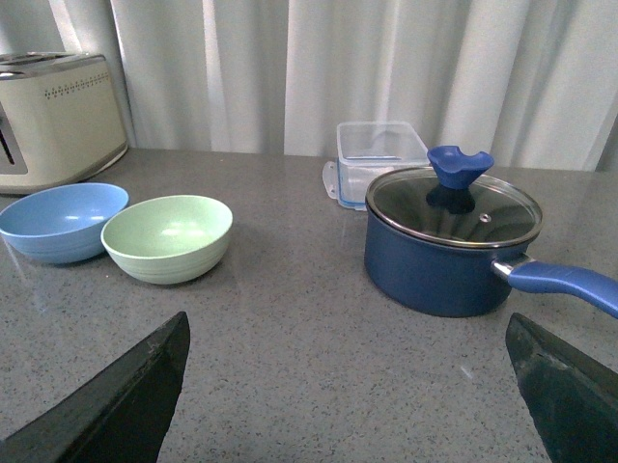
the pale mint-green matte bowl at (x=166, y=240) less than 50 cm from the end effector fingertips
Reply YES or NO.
YES
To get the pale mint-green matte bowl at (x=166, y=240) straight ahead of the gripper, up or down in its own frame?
down
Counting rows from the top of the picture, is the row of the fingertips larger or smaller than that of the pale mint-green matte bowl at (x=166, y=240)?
larger
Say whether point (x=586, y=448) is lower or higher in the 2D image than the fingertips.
lower
